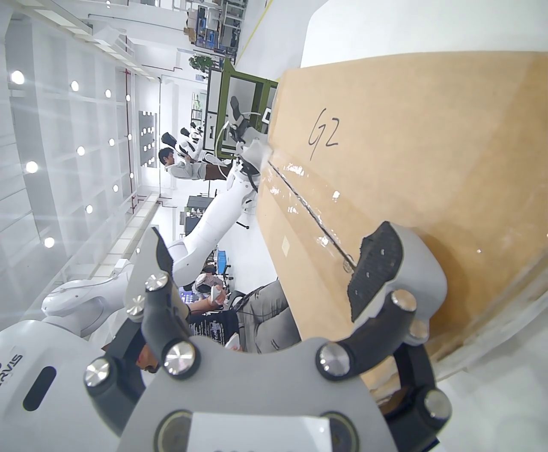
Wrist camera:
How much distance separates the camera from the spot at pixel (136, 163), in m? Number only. 6.30
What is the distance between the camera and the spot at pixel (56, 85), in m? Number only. 3.78
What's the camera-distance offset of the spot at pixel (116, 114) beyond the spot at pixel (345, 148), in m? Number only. 5.54
